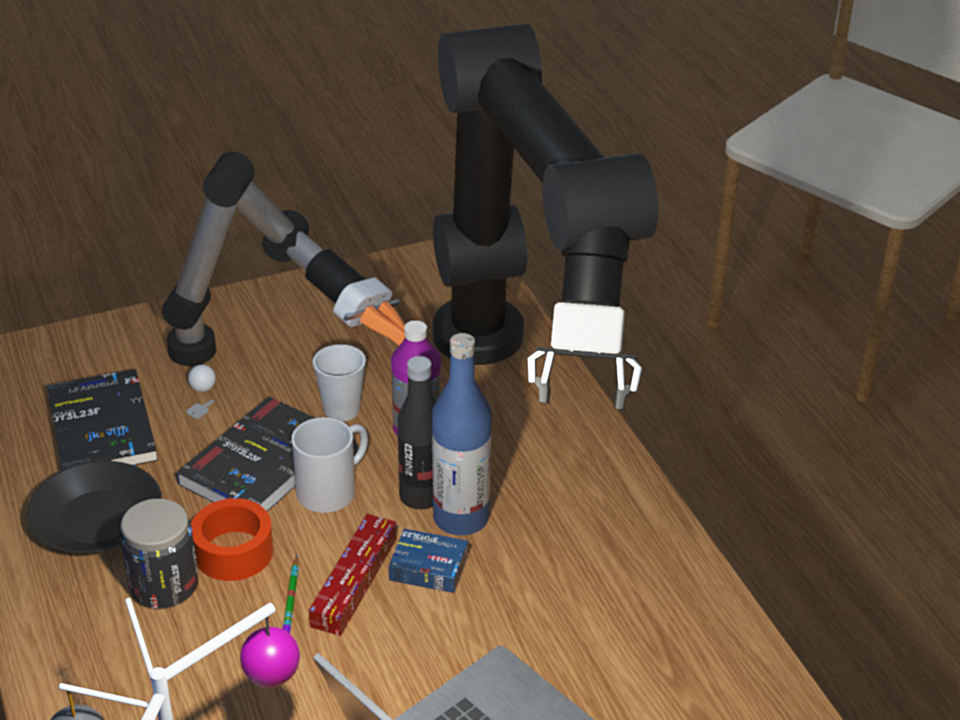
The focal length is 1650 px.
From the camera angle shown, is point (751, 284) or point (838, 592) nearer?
point (838, 592)

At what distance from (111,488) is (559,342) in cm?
67.8

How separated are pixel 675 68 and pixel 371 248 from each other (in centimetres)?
118.6

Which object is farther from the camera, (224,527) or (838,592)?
(838,592)

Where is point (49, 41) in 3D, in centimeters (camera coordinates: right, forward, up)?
(-120.8, 462.6, 89.4)

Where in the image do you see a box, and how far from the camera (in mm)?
(352, 575), 2100 mm

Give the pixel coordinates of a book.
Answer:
(101, 420)

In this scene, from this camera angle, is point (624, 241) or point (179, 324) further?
point (179, 324)

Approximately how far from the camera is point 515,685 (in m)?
1.991

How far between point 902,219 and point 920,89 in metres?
1.452

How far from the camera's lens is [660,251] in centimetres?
386.0

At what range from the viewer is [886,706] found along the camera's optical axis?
2.810 meters

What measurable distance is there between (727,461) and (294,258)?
47.10 inches

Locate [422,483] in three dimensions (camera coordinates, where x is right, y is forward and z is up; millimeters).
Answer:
(-77, 2214, -166)

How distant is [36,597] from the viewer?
210.9cm

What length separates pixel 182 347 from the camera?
96.79 inches

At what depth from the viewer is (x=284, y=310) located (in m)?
2.591

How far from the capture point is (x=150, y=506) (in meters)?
2.074

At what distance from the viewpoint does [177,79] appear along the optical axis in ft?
14.654
